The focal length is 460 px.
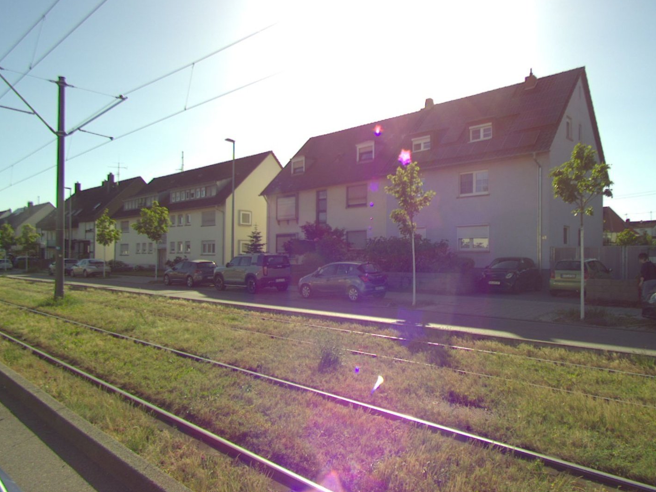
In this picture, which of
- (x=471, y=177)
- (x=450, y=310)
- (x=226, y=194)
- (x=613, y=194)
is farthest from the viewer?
(x=226, y=194)

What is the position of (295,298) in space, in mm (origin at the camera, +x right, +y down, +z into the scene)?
(-1274, 2081, 18918)

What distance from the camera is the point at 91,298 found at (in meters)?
17.7

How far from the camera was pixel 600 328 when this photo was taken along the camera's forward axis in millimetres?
9985

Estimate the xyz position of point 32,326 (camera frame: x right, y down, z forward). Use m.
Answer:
(-6.08, 1.63, 10.08)

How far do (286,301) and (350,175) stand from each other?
47.4 ft

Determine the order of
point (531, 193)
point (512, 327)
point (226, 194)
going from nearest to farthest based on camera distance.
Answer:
point (512, 327) < point (531, 193) < point (226, 194)

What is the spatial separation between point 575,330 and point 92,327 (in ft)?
34.1

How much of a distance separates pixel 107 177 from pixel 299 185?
153 feet

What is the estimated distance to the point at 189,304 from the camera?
15.1m

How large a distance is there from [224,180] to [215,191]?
142cm

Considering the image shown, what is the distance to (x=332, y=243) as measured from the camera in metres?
24.6

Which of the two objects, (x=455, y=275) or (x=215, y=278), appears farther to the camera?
(x=215, y=278)

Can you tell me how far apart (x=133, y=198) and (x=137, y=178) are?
1307 centimetres

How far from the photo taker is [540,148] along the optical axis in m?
21.1

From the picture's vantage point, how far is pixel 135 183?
2623 inches

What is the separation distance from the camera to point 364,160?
30842mm

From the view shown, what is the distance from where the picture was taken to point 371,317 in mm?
11810

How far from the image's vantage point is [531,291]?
19.6m

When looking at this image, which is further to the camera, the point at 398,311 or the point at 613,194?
the point at 398,311

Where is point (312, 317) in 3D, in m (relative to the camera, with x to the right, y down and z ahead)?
(-0.36, 1.73, 11.57)

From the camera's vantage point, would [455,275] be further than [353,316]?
Yes

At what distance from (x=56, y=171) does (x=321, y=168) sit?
20.7 m
